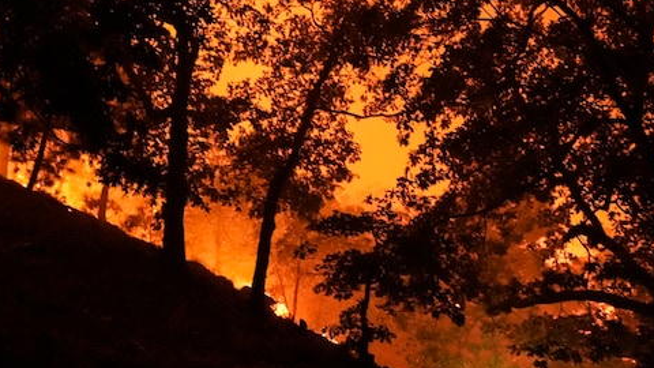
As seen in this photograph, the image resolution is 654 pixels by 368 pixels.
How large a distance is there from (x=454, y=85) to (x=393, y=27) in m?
2.13

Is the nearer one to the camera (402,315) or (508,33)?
(508,33)

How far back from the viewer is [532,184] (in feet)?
39.3

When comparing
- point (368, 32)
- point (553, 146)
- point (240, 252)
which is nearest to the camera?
point (553, 146)

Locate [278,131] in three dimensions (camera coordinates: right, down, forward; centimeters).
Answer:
(-145, -154, 1705)

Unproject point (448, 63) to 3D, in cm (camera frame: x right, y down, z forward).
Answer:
(253, -248, 1201)

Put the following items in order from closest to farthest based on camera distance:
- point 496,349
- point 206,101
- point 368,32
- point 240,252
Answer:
point 368,32 < point 206,101 < point 496,349 < point 240,252

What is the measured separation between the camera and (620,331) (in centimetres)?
1273

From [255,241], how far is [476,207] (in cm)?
4049

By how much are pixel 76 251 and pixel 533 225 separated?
40.1 ft

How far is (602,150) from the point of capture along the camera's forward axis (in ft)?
36.0

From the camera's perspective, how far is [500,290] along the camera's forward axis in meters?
13.9

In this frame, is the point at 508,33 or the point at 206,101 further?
the point at 206,101

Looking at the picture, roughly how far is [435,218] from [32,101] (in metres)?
8.43

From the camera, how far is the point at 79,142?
923 cm

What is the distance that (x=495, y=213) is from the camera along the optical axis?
47.0 feet

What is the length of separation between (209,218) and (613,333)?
143ft

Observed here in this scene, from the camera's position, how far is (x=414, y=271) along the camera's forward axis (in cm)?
1219

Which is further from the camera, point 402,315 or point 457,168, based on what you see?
point 402,315

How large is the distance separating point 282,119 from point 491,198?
6.97 m

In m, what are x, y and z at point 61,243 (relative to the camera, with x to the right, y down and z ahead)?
(-6.67, 1.50, 14.01)

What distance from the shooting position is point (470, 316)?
39.3 metres

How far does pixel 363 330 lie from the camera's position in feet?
41.3
